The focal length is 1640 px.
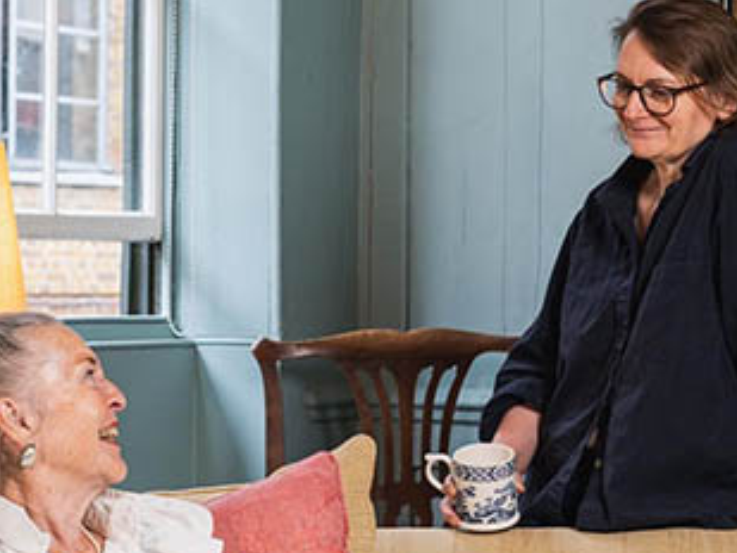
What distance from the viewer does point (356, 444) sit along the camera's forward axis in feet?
7.35

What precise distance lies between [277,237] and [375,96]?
1.73ft

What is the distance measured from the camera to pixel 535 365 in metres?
2.61

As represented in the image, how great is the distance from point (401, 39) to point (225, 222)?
0.66 metres

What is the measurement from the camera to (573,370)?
2464 millimetres

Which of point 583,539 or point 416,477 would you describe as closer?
point 583,539

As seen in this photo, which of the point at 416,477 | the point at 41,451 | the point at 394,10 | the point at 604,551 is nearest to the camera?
the point at 41,451

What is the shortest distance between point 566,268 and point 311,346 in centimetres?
82

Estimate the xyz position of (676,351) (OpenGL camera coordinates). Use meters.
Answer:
(0.44, -0.11, -2.30)

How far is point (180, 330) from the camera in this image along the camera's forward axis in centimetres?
383

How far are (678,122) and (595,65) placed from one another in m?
1.46

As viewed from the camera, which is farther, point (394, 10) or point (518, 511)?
point (394, 10)

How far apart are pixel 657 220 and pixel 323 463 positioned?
2.08 ft

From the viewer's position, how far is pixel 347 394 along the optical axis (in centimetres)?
391

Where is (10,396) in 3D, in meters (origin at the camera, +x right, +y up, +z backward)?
(-0.38, -0.13, -1.74)

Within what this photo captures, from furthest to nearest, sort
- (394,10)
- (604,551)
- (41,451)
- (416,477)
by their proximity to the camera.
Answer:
(394,10), (416,477), (604,551), (41,451)

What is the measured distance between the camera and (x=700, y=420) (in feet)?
7.56

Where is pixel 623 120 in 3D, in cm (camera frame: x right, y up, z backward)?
(38, 23, -241)

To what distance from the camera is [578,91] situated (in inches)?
150

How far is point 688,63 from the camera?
2371 millimetres

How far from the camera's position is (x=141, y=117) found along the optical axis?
385 cm

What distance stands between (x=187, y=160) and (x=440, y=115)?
0.62m

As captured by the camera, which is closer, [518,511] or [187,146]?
[518,511]
